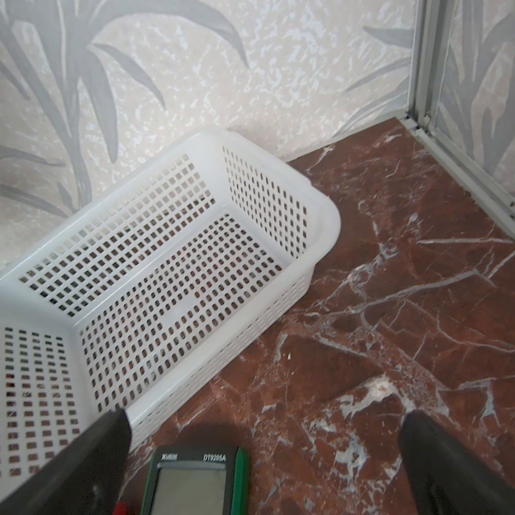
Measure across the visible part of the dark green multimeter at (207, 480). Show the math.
True size: about 8.8 cm
Opposite edges: (147, 480), (248, 480)
Apparent size = 248 - 147 = 101 px
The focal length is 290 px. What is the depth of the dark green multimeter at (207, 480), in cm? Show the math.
Distance from the camera = focal length * true size / apparent size = 290 * 8.8 / 101 = 25.3 cm
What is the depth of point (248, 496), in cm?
24.4
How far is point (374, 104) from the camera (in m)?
0.47
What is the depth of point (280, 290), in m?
0.22
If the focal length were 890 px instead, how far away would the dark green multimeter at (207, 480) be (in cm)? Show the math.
Distance from the camera = focal length * true size / apparent size = 890 * 8.8 / 101 = 77.5 cm
